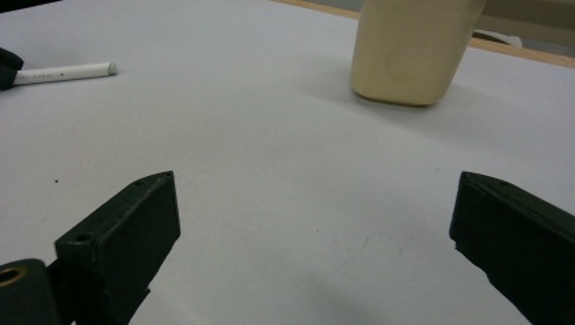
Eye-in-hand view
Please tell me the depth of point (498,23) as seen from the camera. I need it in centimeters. 115.9 cm, roughly.
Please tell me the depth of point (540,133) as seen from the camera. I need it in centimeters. 23.1 cm, roughly.
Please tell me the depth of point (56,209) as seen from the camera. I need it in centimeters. 17.8 cm, roughly.
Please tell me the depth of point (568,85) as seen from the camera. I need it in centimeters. 28.4 cm, roughly.
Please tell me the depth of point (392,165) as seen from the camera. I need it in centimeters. 20.5 cm, roughly.
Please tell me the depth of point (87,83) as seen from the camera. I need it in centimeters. 29.3 cm, roughly.
